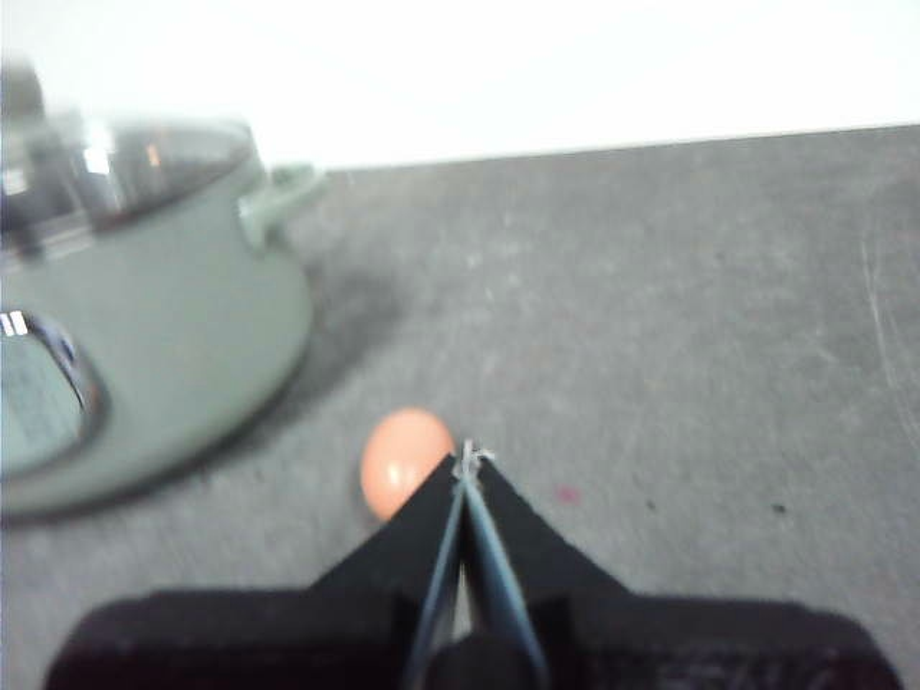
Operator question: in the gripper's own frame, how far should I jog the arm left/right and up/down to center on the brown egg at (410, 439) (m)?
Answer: 0.027 m left and 0.073 m down
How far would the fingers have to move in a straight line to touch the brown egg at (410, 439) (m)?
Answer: 0.161 m
